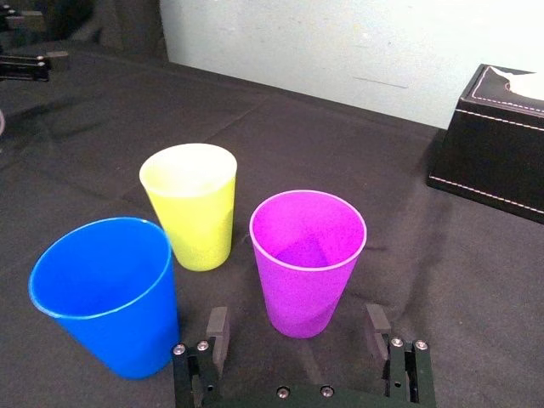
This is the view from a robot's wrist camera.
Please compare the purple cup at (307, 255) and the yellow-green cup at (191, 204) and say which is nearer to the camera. The yellow-green cup.
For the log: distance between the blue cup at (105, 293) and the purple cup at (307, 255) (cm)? 13.3 centimetres.
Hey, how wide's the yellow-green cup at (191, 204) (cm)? 5.4 centimetres.
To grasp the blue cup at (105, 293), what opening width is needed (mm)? 87 millimetres.
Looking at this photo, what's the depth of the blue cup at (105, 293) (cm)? 20.7 centimetres.
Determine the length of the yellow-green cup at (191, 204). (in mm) 96 millimetres.
